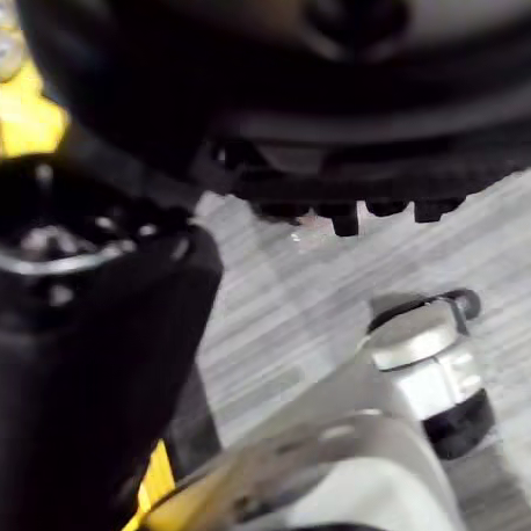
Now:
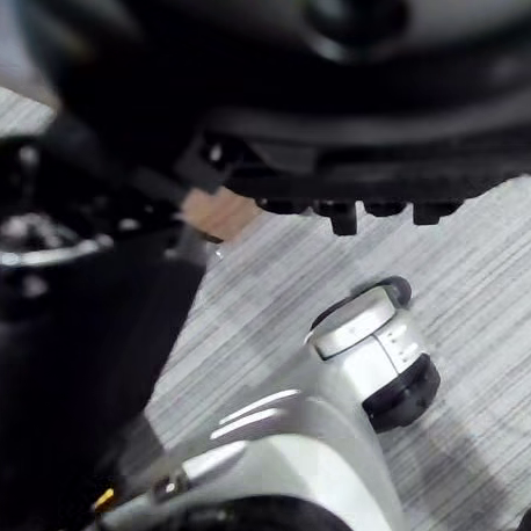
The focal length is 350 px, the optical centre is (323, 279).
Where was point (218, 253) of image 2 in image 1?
[294, 235]
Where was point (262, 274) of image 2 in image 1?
[332, 262]
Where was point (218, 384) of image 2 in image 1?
[270, 361]
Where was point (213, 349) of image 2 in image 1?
[271, 327]
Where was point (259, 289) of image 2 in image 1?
[325, 276]
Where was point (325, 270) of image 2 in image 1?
[395, 269]
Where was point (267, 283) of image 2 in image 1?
[334, 272]
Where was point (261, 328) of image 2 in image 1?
[319, 316]
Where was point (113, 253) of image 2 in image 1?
on the gripper
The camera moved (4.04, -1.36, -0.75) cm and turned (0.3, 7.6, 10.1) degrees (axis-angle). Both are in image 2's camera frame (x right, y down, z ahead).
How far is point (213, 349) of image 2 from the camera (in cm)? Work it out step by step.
Same point in image 1: (271, 327)
Lens distortion: small
With the camera's turn undone = (271, 327) rotated by (-0.3, -7.6, -10.1) degrees = (232, 343)
Parallax in x = 232 - 213 = 19 px
Pixels from centre = 232 - 323 = -91 px
Depth = (focal length · move right - pixels from centre · move ahead) / parallax = (350 · 4.04 - (-91) · (-0.75)) / 19 = (1414 - 68.25) / 19 = 1345.75 / 19 = 70.8 cm
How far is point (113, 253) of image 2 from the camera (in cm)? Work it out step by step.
Same point in image 1: it moves with the camera, so can't triangulate
Depth ≈ 4.7 cm
